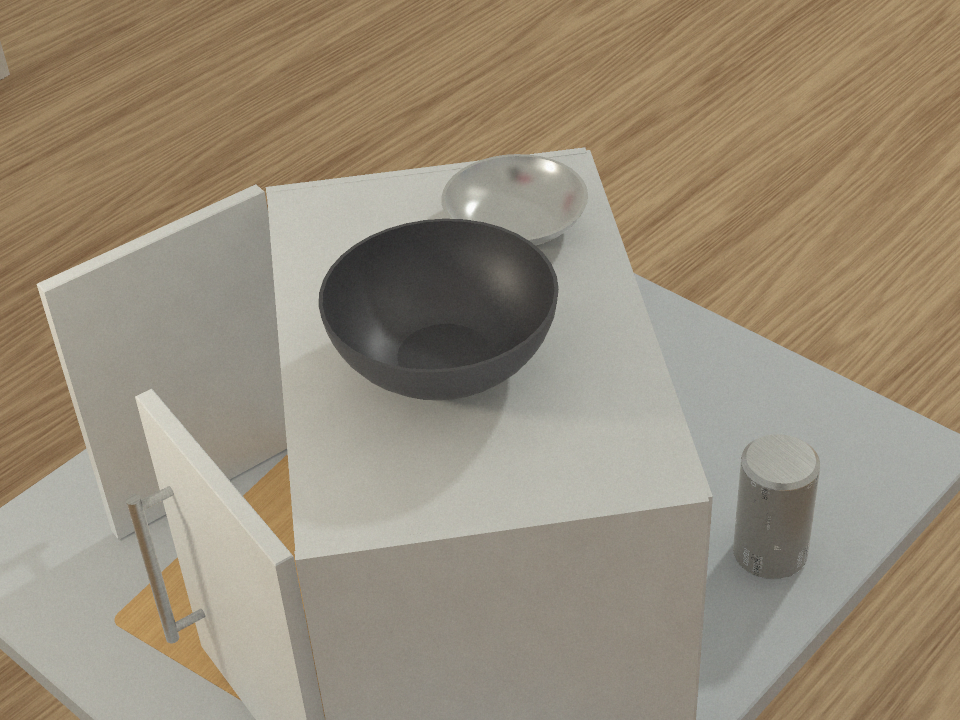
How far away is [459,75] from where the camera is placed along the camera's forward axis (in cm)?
315.5

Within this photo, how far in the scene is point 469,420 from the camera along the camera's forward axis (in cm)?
112.6

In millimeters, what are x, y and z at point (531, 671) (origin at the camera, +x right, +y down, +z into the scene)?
(38, 228, 1152)

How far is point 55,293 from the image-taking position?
4.155 ft

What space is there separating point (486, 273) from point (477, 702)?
32.2 cm

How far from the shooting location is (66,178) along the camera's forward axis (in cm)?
295.2

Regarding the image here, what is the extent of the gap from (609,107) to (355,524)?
2.101 metres

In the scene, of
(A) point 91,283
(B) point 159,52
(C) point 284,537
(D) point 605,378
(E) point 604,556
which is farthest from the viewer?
(B) point 159,52

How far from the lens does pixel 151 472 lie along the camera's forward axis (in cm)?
143.8

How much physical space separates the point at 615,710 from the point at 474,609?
0.577ft

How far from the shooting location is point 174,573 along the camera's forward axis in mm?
1426

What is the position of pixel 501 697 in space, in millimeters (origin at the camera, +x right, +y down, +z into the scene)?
(16, 250, 1167)

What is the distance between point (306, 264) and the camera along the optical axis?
1.268 m

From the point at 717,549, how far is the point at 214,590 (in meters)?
0.464

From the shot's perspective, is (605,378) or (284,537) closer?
(605,378)

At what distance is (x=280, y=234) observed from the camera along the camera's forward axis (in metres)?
1.300

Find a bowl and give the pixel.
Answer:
(518, 195)
